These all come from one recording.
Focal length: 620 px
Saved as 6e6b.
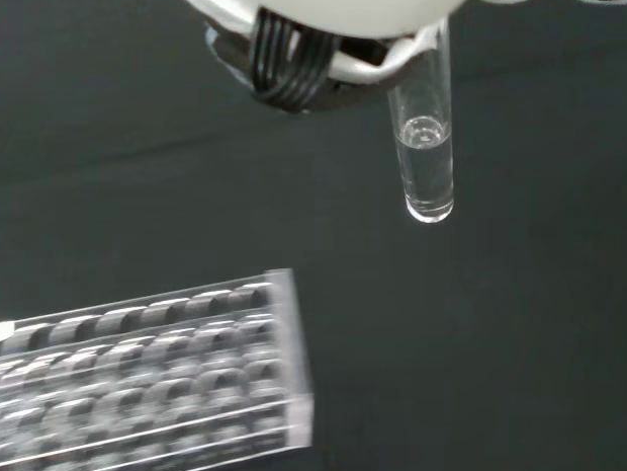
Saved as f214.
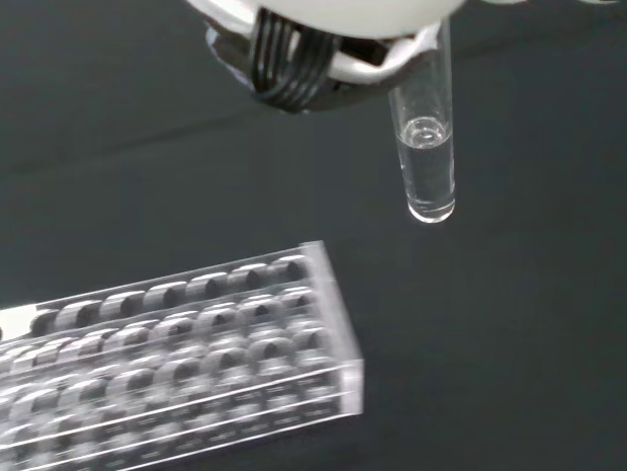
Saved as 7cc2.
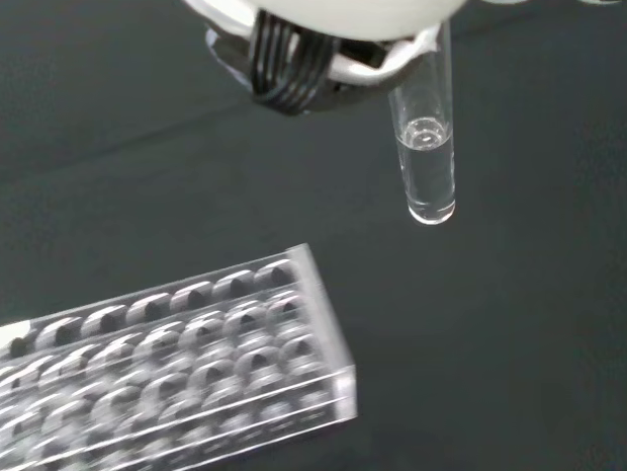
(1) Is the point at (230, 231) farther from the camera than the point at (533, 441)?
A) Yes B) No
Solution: A
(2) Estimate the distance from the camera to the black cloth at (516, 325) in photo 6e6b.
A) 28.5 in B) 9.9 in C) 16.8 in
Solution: C
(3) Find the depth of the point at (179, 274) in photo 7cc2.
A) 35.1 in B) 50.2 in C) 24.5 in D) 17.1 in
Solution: D
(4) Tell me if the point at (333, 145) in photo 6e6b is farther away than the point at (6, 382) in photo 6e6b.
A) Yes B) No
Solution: A
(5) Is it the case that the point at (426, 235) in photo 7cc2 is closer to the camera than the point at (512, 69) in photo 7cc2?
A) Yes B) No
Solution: A
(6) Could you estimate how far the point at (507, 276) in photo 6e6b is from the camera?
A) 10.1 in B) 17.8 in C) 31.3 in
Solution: B
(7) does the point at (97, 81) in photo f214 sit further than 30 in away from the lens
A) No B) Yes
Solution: A
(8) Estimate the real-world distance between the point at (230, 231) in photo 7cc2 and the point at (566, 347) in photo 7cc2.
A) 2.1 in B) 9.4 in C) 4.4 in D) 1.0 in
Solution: B
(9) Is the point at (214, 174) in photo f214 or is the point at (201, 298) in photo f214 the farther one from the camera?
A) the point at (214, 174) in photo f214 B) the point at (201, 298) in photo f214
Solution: A
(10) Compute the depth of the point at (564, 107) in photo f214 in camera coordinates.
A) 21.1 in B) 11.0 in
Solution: A
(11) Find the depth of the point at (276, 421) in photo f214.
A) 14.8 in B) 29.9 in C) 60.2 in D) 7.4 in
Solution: A
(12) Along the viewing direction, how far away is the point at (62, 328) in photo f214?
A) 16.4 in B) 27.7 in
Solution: A
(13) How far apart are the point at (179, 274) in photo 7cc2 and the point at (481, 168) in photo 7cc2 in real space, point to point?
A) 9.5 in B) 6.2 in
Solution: A
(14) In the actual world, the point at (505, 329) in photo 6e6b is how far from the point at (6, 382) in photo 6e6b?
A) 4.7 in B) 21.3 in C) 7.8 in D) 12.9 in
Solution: D
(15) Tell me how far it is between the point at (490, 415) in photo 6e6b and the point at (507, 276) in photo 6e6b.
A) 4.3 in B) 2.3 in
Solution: A
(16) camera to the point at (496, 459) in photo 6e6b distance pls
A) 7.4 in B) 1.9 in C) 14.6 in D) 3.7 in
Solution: C
